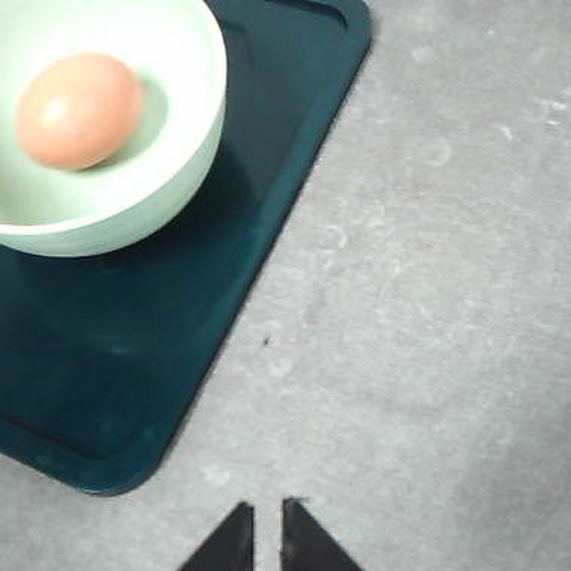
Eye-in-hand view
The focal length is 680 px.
Is the 10 centimetres finger gap too small to fit the egg?
[1] No
[2] Yes
1
Hey, the place where the tray near (64, 362) is: how would the egg near (80, 109) have to move to get there, in the camera's left/right, up/down and forward/back?
[1] left by 0.9 centimetres, up by 10.6 centimetres, forward by 0.6 centimetres
[2] left by 0.9 centimetres, down by 10.6 centimetres, forward by 0.6 centimetres
2
